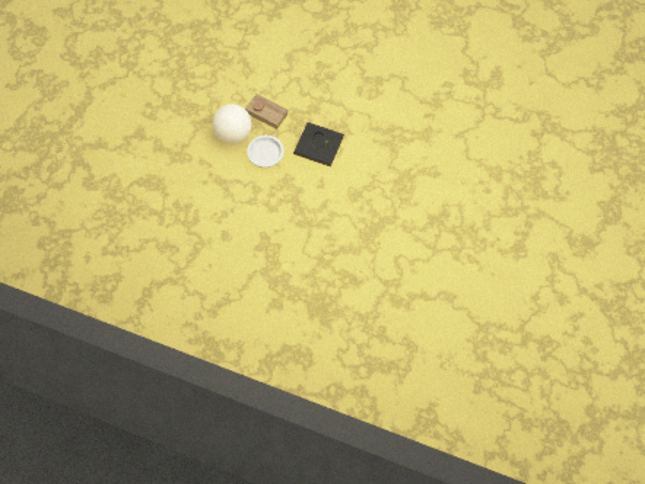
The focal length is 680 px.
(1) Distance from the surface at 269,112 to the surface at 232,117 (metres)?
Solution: roughly 0.089 meters
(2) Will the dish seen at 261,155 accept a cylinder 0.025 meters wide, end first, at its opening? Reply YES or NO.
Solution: YES
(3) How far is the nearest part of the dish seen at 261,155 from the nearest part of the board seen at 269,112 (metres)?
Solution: roughly 0.021 meters
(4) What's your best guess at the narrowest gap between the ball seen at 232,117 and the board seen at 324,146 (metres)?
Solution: roughly 0.082 meters
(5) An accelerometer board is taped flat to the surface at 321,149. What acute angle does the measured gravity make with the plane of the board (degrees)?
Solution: roughly 88 deg
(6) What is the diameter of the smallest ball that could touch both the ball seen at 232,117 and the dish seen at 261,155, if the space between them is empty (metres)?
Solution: roughly 0.011 meters
